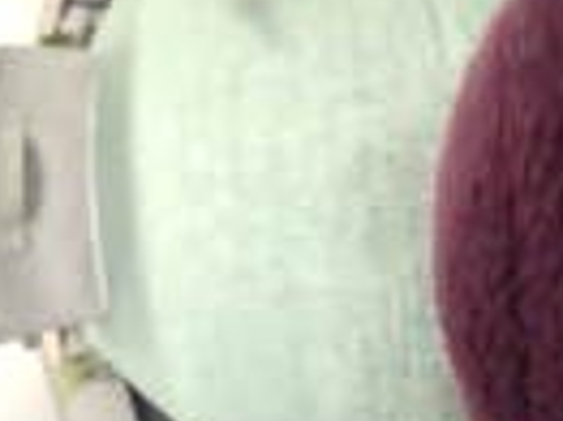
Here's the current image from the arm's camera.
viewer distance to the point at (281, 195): 12.4 centimeters
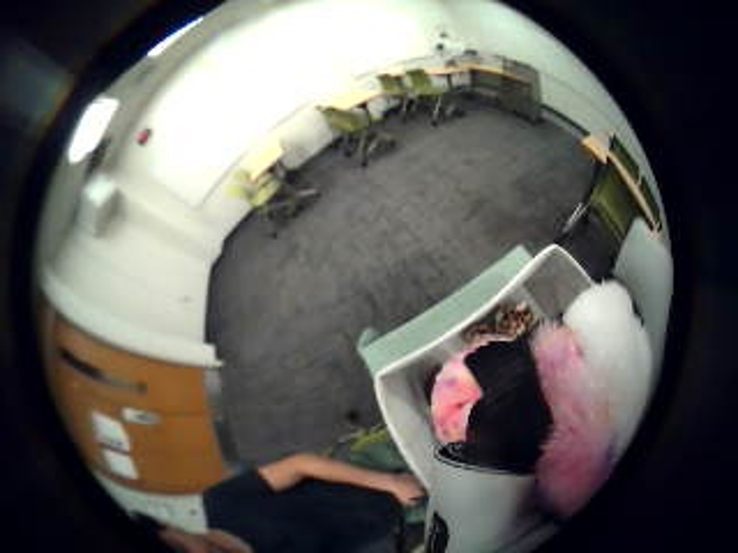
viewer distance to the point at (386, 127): 204.0 centimeters
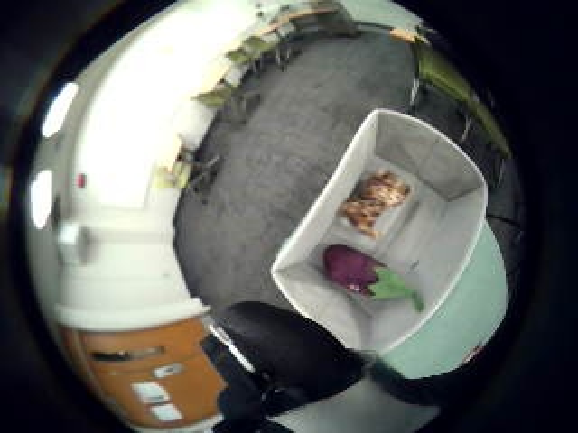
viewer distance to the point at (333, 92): 109.3 centimeters
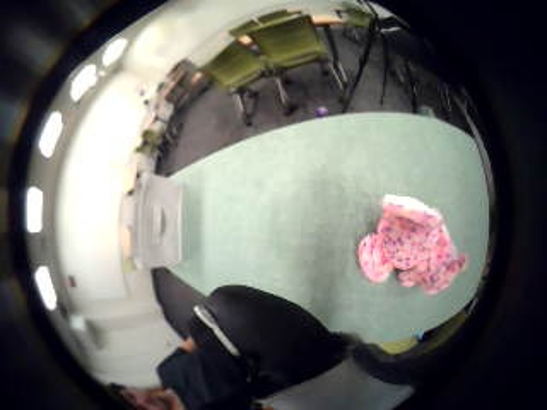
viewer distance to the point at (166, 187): 45.8 centimeters
